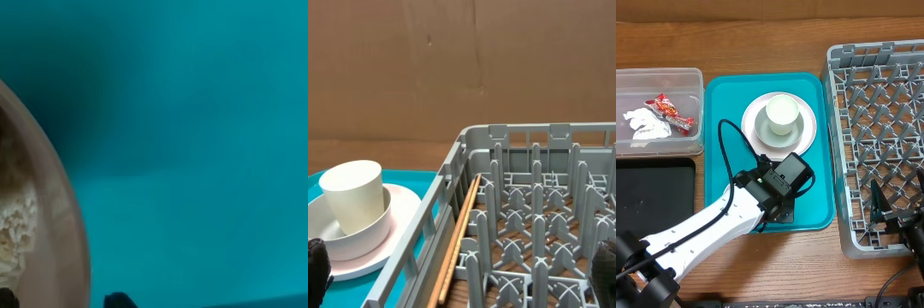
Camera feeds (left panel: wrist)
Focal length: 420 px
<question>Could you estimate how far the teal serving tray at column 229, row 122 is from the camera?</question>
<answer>136 mm.</answer>
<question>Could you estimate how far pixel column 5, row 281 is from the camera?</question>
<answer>114 mm.</answer>
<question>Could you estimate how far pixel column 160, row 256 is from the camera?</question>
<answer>142 mm.</answer>
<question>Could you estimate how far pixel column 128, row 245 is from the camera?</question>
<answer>138 mm.</answer>
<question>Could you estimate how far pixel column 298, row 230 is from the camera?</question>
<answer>151 mm.</answer>
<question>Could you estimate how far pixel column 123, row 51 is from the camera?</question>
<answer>123 mm.</answer>
